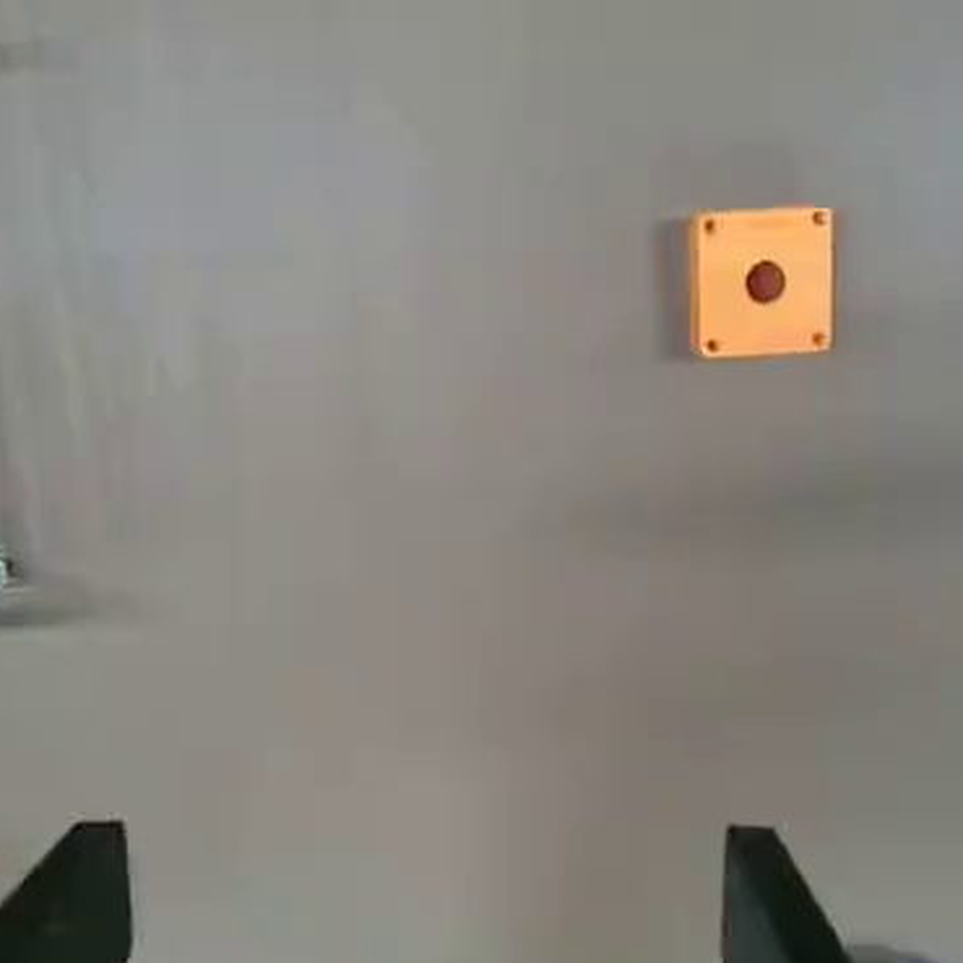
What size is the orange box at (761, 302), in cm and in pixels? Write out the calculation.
Physical size ~ 7.6 cm
Edges: (761, 212), (761, 355)
Size in the image = 355 - 212 = 143 px
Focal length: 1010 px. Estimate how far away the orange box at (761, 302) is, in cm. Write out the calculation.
Distance = focal length * physical size / size in the image = 1010 * 7.6 / 143 = 53.7 cm
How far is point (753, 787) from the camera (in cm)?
65.1
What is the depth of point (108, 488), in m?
0.611
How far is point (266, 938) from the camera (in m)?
0.688
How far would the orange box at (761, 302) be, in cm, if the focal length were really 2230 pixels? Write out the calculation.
Distance = focal length * physical size / size in the image = 2230 * 7.6 / 143 = 118.5 cm
